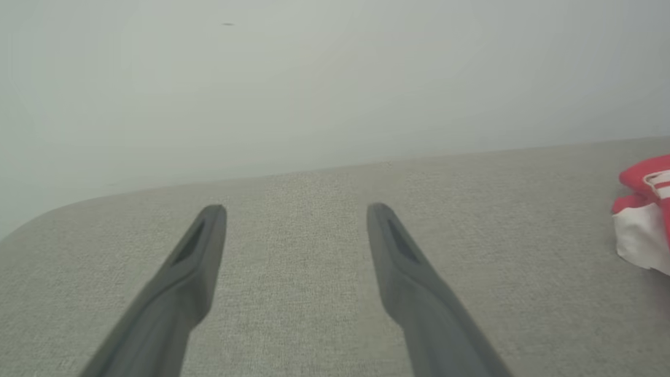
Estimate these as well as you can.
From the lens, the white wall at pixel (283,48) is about 504 millimeters away.
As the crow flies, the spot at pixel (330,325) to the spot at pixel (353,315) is 16 millimeters.
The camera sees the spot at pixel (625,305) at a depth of 215 millimeters.
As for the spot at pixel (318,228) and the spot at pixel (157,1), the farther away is the spot at pixel (157,1).
